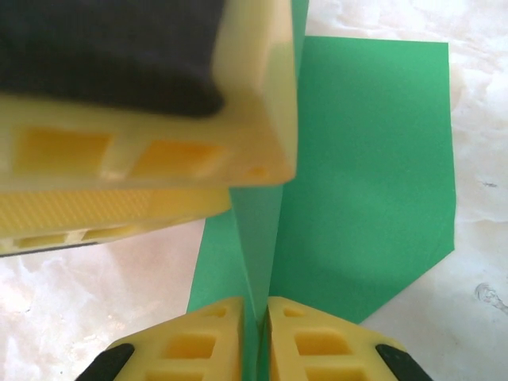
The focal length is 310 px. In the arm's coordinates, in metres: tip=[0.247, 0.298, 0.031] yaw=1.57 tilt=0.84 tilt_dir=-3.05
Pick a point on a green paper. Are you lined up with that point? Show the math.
Green paper: at (367, 213)
Spot straight below the gripper: (262, 313)
Gap right in the image ≈ 0.042 m
Gap up in the image ≈ 0.036 m
Image right, in the arm's axes = (cos(yaw), sin(yaw)) = (cos(1.57), sin(1.57)) = (0.001, 1.000)
Image up, in the arm's axes = (-sin(yaw), cos(yaw)) = (-1.000, 0.001)
Move = gap right * image right + gap up * image up = 0.042 * (0.001, 1.000) + 0.036 * (-1.000, 0.001) = (-0.036, 0.042) m
Goal = tip + move = (0.247, 0.298) + (-0.036, 0.042) = (0.211, 0.340) m
Length of the move = sqrt((-0.036)^2 + 0.042^2) = 0.055 m
Lined up (within 0.02 m)? 0.055 >= 0.02, so no
